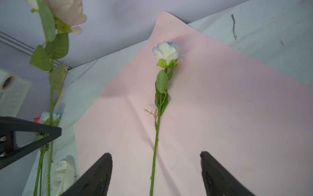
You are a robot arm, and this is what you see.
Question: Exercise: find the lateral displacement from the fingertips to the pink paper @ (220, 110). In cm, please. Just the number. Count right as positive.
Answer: 13

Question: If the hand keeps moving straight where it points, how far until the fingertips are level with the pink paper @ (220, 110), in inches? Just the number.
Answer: 4

